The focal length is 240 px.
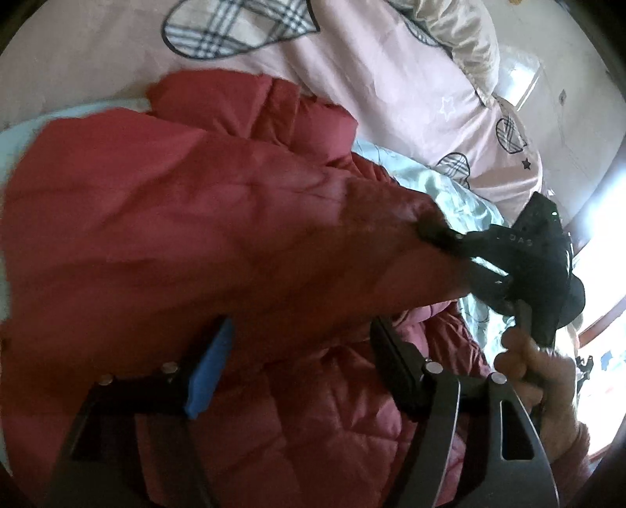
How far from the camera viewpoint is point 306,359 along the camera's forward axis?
0.168m

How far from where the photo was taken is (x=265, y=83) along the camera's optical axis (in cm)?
22.3

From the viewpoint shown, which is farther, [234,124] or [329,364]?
[234,124]

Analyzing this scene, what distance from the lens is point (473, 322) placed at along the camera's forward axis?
29.2 cm

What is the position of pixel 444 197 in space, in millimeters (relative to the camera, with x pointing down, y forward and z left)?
(-122, 429, -297)

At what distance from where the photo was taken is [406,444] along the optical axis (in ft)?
0.463

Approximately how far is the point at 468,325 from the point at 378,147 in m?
0.343

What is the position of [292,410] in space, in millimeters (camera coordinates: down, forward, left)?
(107, 142, 6)

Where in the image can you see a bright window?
(603, 312)

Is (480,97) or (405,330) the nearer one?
(405,330)

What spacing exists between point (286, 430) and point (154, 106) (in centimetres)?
30.9

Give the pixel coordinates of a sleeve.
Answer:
(352, 257)

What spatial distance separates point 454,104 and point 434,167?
167 millimetres

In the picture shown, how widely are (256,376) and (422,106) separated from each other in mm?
498

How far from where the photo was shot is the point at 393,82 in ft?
0.981

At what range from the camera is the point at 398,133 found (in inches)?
15.07

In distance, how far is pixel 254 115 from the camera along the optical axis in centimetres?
22.7

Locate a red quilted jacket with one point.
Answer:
(176, 234)

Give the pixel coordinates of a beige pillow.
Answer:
(457,35)

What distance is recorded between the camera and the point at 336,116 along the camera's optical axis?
0.267 m
